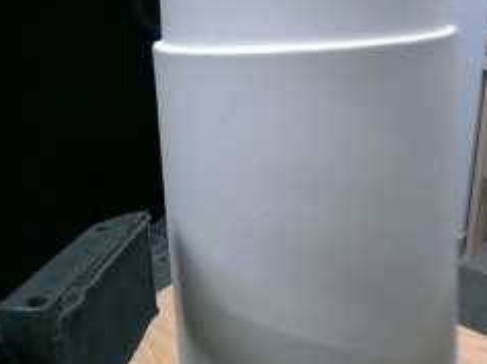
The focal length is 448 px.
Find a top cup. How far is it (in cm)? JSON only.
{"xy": [311, 206], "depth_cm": 8.8}
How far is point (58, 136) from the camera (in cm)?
124.3
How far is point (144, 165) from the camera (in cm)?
148.7
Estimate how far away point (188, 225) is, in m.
0.097
